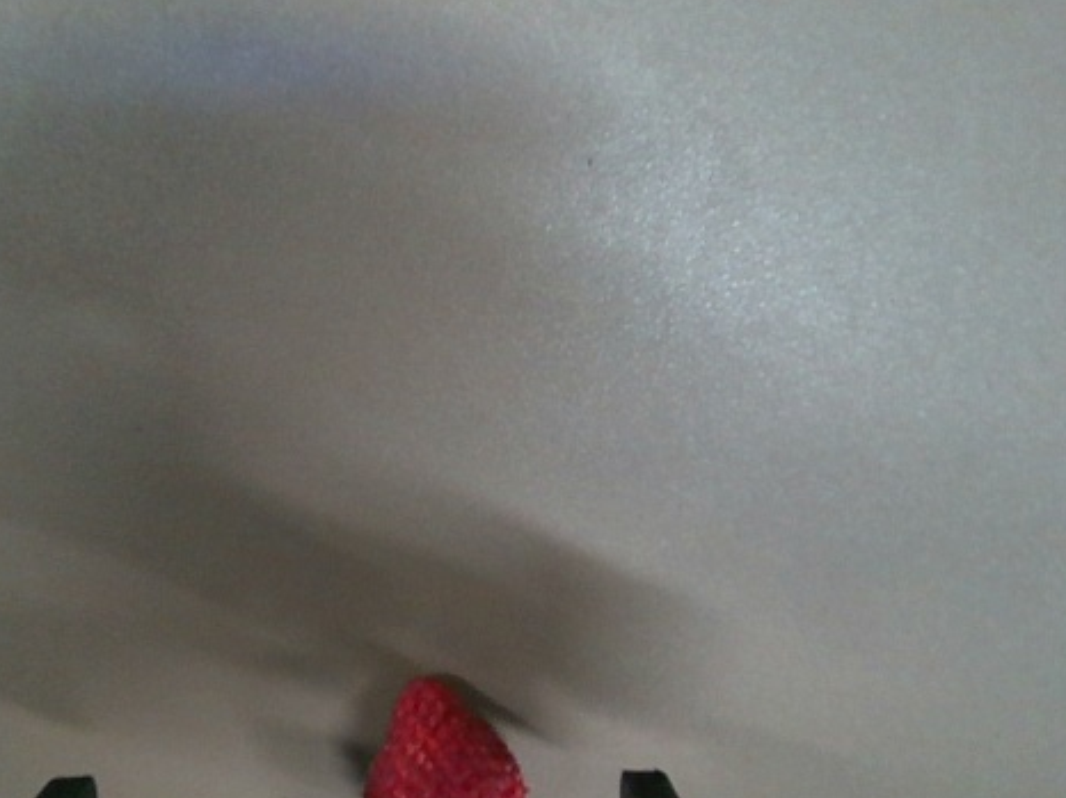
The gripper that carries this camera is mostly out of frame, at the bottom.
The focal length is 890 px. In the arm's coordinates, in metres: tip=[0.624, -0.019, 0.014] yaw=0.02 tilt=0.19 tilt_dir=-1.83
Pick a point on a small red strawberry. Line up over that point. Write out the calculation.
Small red strawberry: at (447, 787)
Going straight down, the gripper lands at: (364, 771)
Error right in the picture: about 0.016 m
Error up in the picture: about 0.001 m
Picture right, in the arm's axes = (cos(yaw), sin(yaw)) = (cos(0.02), sin(0.02)) = (1.000, 0.020)
Picture up, in the arm's axes = (-sin(yaw), cos(yaw)) = (-0.020, 1.000)
Move = error right * picture right + error up * picture up = 0.016 * (1.000, 0.020) + 0.001 * (-0.020, 1.000) = (0.016, 0.001) m
New position = tip + move = (0.624, -0.019) + (0.016, 0.001) = (0.640, -0.018) m
Distance to move = sqrt(0.016^2 + 0.001^2) = 0.016 m
Already lined up (within 0.02 m)? 0.016 < 0.02, so yes
